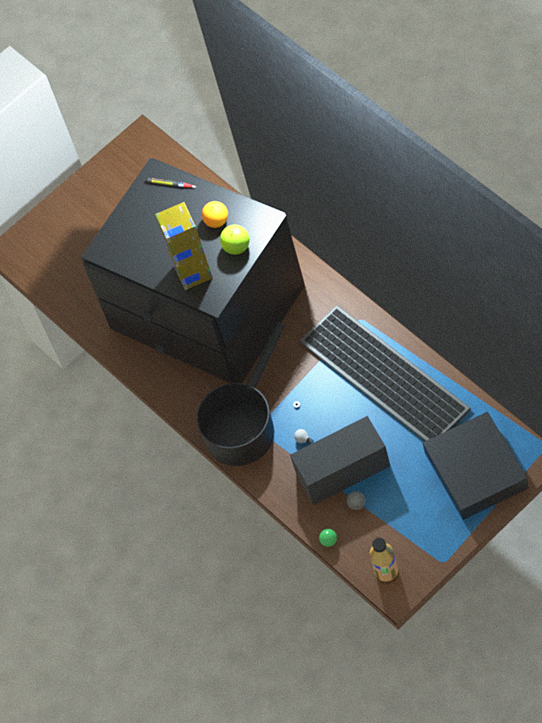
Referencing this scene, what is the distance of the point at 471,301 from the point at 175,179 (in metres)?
0.848

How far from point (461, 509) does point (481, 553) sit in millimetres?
1030

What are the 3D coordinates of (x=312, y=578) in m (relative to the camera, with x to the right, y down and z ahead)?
(0.110, 0.580, 6.341)

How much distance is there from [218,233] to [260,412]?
1.436ft

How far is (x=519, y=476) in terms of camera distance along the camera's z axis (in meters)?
5.312

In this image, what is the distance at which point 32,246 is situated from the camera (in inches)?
232.02

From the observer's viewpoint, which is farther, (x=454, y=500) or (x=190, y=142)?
(x=190, y=142)

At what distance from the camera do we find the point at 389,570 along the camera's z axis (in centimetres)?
523.6

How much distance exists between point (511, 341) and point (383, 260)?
48.4 cm

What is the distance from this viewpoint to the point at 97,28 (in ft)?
24.236

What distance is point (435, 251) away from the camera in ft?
19.141

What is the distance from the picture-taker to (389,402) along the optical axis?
18.036 ft

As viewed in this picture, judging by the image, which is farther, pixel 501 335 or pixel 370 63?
pixel 370 63

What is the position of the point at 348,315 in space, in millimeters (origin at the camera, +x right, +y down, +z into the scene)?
(184, -110, 5635)

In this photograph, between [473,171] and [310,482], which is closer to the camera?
[310,482]

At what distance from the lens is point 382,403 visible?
550.2 centimetres

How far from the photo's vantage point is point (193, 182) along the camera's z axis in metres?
5.530
